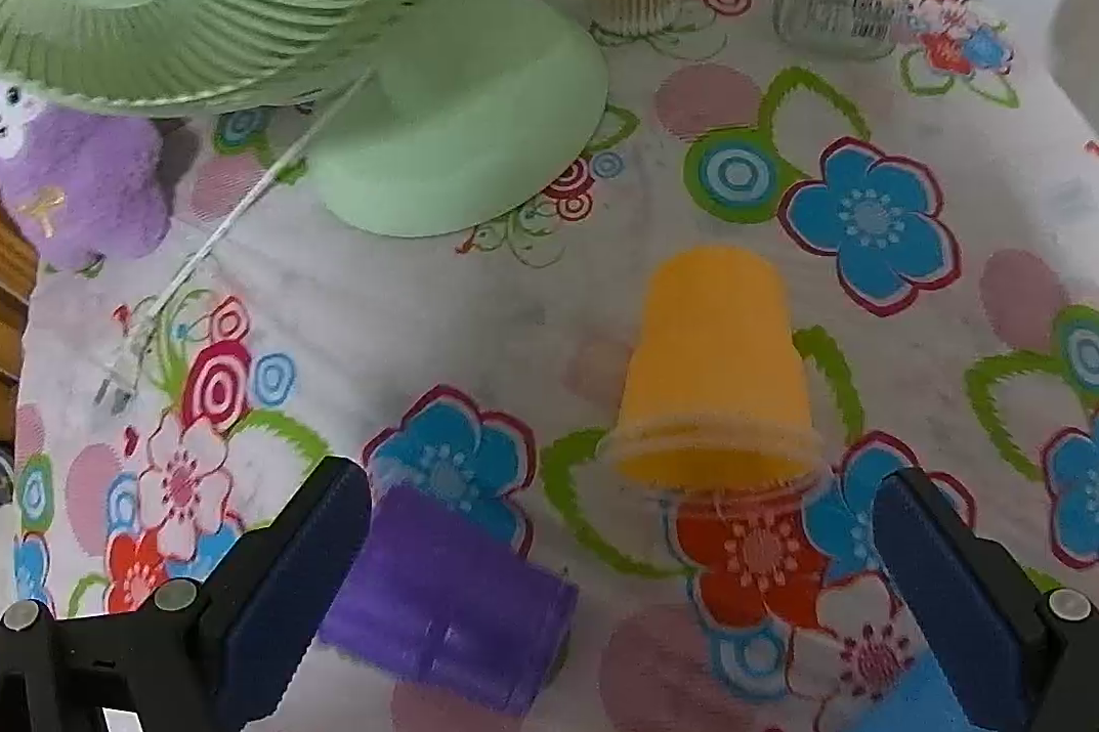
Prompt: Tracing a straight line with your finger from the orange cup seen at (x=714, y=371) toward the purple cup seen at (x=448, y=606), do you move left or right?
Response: left

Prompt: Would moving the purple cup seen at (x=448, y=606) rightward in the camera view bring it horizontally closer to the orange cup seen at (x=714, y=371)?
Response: yes

